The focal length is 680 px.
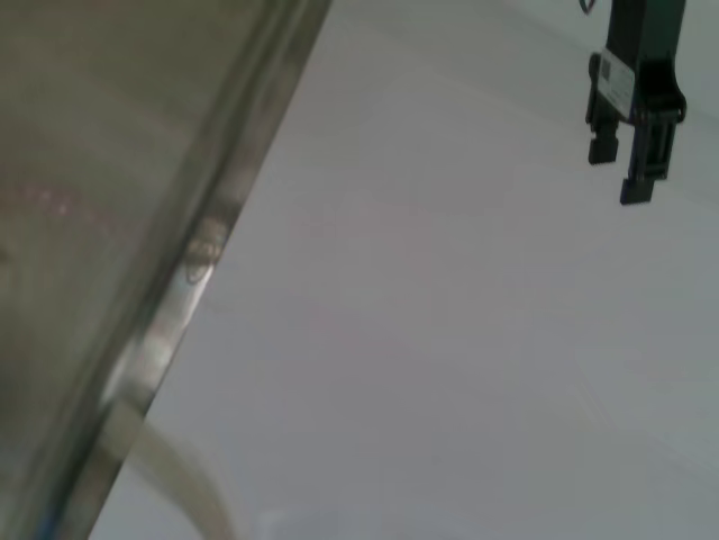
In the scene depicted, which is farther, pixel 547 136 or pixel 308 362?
pixel 547 136

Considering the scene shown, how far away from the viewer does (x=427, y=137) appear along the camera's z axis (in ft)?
2.020

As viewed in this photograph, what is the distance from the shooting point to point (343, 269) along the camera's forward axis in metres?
0.547

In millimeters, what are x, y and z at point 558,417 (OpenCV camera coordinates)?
(160, 122, 570)

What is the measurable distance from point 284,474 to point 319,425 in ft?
0.138

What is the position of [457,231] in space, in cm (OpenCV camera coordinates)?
(7.9, -3.5, 59.5)

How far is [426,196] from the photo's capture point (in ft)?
1.952

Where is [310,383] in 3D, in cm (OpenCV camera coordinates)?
(-4.2, 8.3, 50.9)

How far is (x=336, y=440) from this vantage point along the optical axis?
0.503 m

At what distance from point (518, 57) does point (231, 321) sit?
15.65 inches

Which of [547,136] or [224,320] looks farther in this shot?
[547,136]

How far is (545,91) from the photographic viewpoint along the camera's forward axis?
68.1 centimetres

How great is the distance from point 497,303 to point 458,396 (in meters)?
0.091

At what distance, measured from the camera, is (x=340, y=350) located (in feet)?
1.722

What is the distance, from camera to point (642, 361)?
2.019ft

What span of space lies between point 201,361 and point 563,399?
0.986 ft

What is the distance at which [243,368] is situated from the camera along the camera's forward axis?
497 mm

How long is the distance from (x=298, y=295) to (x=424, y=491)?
0.576ft

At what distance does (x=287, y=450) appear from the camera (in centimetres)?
48.9

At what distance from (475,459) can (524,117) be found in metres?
0.329
